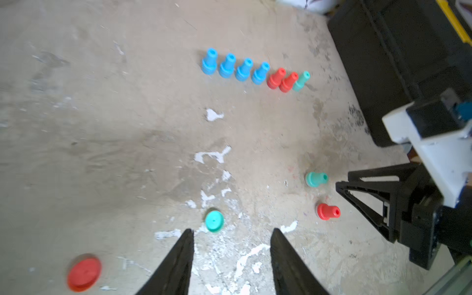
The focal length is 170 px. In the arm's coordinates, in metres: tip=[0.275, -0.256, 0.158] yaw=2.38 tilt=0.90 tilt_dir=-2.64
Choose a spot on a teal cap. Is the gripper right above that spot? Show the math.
Teal cap: at (215, 219)
Where the gripper would land: (195, 225)
Offset right in the picture ≈ 0.027 m
Offset up in the picture ≈ 0.006 m
Picture right, in the arm's axes = (cos(yaw), sin(yaw)) = (cos(2.38), sin(2.38)) = (-0.724, 0.690)
Picture up, in the arm's axes = (-sin(yaw), cos(yaw)) = (-0.690, -0.724)
Move = offset right · picture right + offset up · picture up = 0.027 · (-0.724, 0.690) + 0.006 · (-0.690, -0.724) = (-0.024, 0.014) m
New position = tip + move = (0.275, -0.256) + (-0.024, 0.014) = (0.251, -0.242) m
Distance to move = √((-0.024)² + 0.014²) = 0.028 m
Lined up (within 0.02 m)? 0.028 ≥ 0.02, so no
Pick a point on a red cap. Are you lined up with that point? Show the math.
Red cap: at (287, 82)
Where the gripper would land: (195, 225)
Offset right in the picture ≈ 0.162 m
Offset up in the picture ≈ 0.248 m
Picture right, in the arm's axes = (cos(yaw), sin(yaw)) = (cos(2.38), sin(2.38)) = (-0.724, 0.690)
Picture up, in the arm's axes = (-sin(yaw), cos(yaw)) = (-0.690, -0.724)
Move = offset right · picture right + offset up · picture up = 0.162 · (-0.724, 0.690) + 0.248 · (-0.690, -0.724) = (-0.288, -0.068) m
New position = tip + move = (0.275, -0.256) + (-0.288, -0.068) = (-0.013, -0.324) m
Distance to move = √((-0.288)² + (-0.068)²) = 0.296 m
Lined up (within 0.02 m)? 0.296 ≥ 0.02, so no
